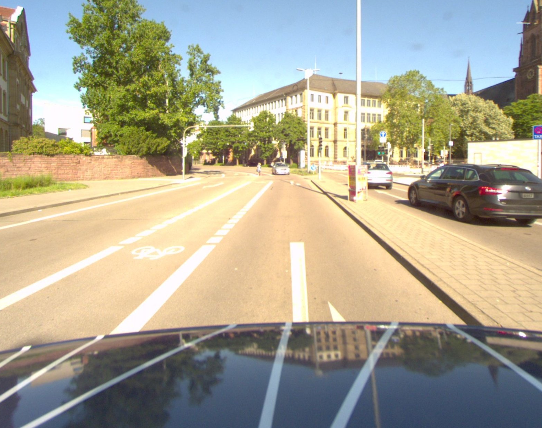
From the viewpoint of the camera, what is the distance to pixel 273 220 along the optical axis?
932 cm

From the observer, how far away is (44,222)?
10.3 metres

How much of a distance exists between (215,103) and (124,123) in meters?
10.5

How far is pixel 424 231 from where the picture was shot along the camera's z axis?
6.62m

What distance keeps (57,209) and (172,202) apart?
429cm

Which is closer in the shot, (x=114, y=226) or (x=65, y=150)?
(x=114, y=226)

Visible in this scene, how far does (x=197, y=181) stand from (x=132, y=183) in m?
5.49

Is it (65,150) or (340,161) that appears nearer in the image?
(65,150)

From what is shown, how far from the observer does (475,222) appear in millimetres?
8132

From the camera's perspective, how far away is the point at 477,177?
23.8 feet

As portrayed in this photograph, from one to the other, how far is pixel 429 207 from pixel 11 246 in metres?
10.5

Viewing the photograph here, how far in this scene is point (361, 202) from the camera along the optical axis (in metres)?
10.6

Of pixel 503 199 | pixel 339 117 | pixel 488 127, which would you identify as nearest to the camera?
pixel 503 199

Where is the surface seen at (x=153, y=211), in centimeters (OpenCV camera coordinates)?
(-426, -18, 1197)

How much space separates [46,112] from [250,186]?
251 feet

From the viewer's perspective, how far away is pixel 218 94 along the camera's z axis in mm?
37378

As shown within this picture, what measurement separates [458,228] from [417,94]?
6216 cm

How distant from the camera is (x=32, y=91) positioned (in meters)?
60.2

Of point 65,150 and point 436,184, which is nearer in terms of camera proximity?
point 436,184

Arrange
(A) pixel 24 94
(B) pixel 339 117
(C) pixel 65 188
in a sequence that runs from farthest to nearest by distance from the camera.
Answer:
(B) pixel 339 117
(A) pixel 24 94
(C) pixel 65 188

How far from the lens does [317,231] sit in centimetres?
765

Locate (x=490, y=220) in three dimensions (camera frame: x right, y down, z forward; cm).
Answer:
(481, 14, 664)

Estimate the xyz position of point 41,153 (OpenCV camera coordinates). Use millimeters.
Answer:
(-17038, -4657, 24132)
